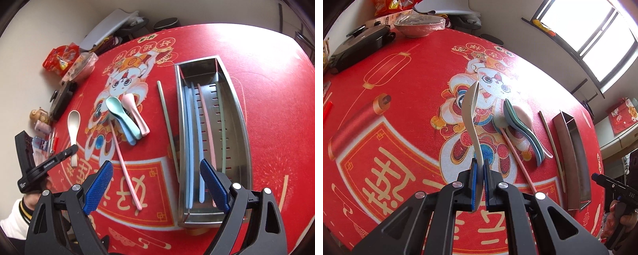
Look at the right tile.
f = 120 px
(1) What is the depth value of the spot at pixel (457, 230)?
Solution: 4.8 inches.
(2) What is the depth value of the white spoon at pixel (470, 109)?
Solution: 4.6 inches.
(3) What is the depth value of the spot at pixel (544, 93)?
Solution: 14.7 inches.
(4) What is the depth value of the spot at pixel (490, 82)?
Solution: 11.1 inches.
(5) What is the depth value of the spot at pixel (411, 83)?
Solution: 8.0 inches.
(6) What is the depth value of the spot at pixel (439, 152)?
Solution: 6.6 inches.
